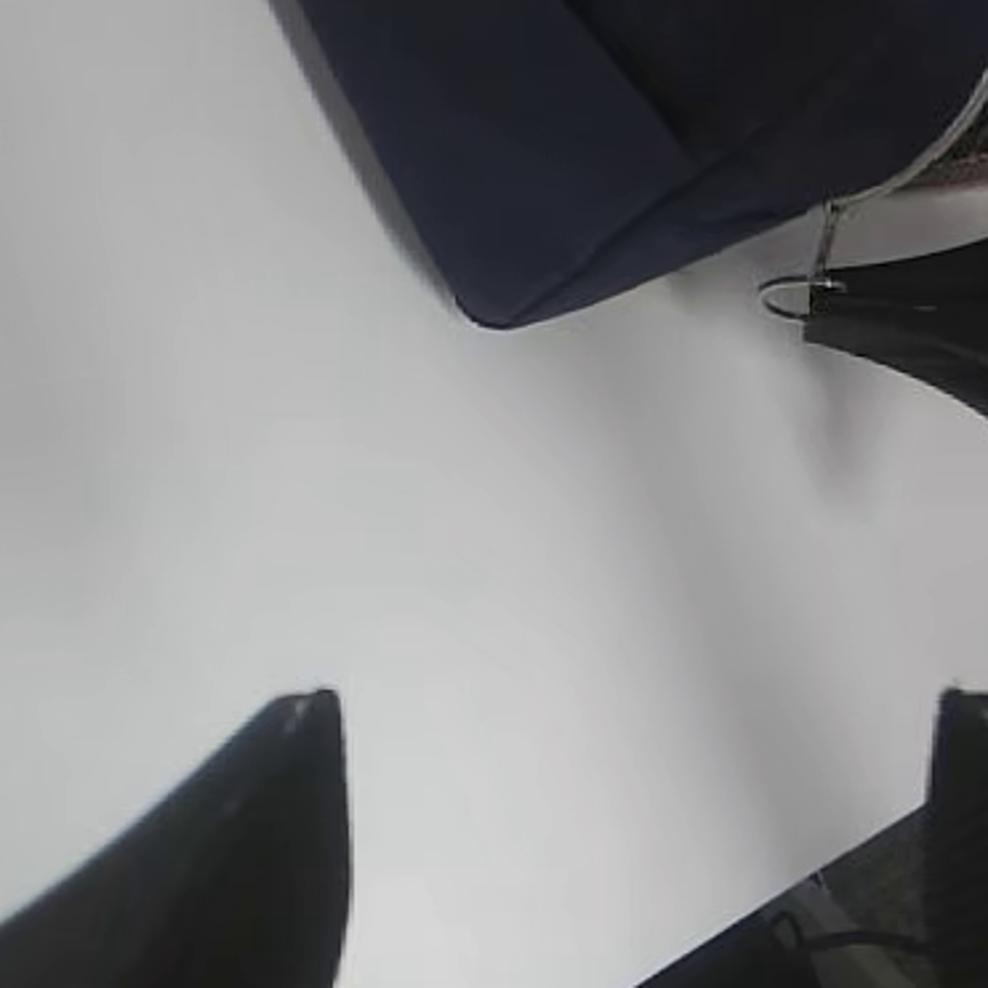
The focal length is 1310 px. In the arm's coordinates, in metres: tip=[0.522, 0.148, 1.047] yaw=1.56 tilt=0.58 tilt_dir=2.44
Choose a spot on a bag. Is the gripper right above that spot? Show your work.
Bag: at (648, 86)
Where the gripper would land: (227, 604)
Error right in the image ≈ 0.074 m
Error up in the image ≈ 0.124 m
Image right, in the arm's axes = (cos(yaw), sin(yaw)) = (cos(1.56), sin(1.56)) = (0.011, 1.000)
Image up, in the arm's axes = (-sin(yaw), cos(yaw)) = (-1.000, 0.011)
Move = error right * image right + error up * image up = 0.074 * (0.011, 1.000) + 0.124 * (-1.000, 0.011) = (-0.123, 0.075) m
Goal = tip + move = (0.522, 0.148) + (-0.123, 0.075) = (0.399, 0.223) m
Length of the move = sqrt((-0.123)^2 + 0.075^2) = 0.144 m
Lined up (within 0.02 m)? 0.144 >= 0.02, so no
